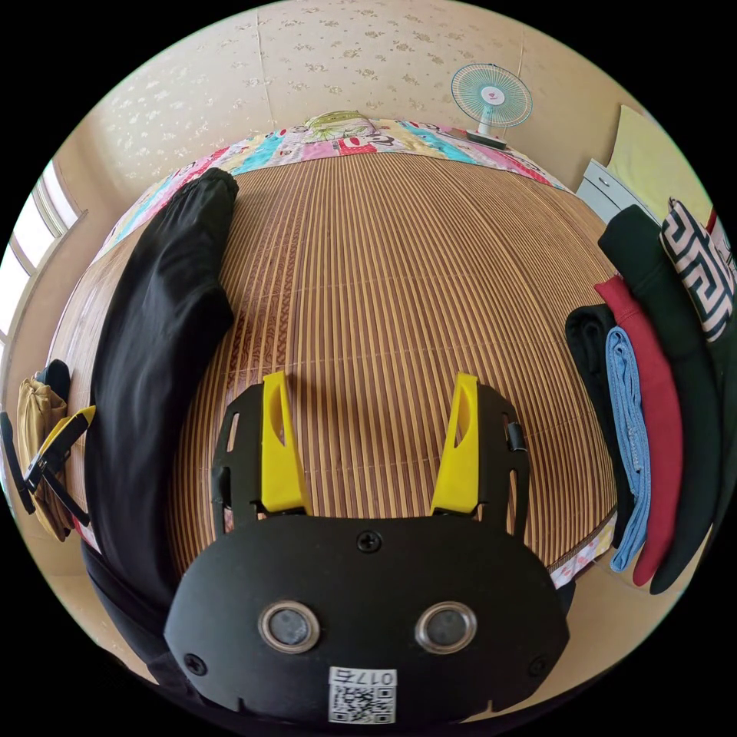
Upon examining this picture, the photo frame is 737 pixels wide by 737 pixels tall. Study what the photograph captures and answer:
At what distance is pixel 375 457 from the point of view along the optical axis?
0.540 feet

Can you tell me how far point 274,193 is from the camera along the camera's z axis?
0.327 m

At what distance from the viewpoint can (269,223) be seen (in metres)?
0.284

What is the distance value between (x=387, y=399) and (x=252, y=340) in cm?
15.2

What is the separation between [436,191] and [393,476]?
477 mm

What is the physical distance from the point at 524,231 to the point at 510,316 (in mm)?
242

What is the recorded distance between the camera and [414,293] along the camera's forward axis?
0.730ft

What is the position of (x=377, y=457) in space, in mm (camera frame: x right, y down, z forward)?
(7, 64, 165)

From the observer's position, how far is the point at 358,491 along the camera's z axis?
15.5 centimetres

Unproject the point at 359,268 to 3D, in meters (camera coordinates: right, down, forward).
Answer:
(-0.010, -0.129, 0.238)

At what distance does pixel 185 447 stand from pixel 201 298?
0.154 m

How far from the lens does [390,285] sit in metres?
0.226

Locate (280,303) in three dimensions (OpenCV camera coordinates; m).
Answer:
(-0.098, -0.082, 0.221)

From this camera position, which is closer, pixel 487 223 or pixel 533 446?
pixel 533 446

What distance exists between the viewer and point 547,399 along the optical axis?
0.581 feet

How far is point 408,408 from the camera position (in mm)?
179

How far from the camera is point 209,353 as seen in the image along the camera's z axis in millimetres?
194

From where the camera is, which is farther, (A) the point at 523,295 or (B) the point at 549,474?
(A) the point at 523,295

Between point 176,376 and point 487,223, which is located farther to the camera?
point 487,223

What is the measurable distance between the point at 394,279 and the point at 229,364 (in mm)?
203

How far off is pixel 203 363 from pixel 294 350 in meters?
0.105
